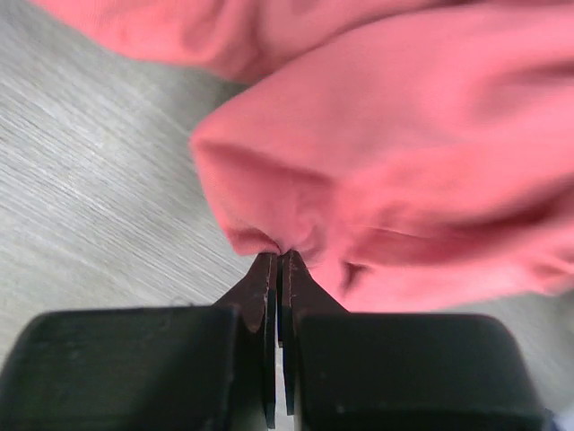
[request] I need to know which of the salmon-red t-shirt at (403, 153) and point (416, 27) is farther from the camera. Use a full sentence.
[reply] Depth comparison of the salmon-red t-shirt at (403, 153) and point (416, 27): the farther is the salmon-red t-shirt at (403, 153).
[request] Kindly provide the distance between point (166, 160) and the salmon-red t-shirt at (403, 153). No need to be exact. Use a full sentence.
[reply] From point (166, 160) to the salmon-red t-shirt at (403, 153) it is 0.11 m.
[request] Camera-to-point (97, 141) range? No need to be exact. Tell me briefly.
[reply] The range from the camera to point (97, 141) is 0.15 m.
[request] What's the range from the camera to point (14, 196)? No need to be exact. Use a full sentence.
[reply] The distance between the camera and point (14, 196) comes out to 0.15 m.
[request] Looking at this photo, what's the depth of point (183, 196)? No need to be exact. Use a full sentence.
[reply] The estimated depth of point (183, 196) from the camera is 0.17 m.
